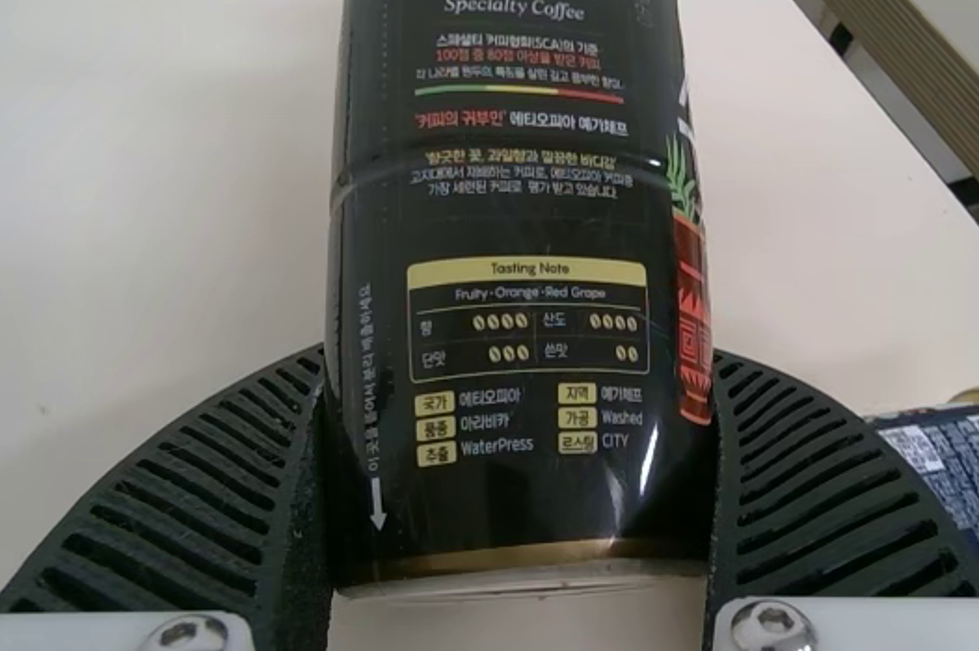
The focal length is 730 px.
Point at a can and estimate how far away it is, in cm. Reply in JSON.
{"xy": [520, 343], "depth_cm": 9.4}
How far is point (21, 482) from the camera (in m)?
0.15
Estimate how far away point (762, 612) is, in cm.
6.6
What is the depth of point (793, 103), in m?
0.26
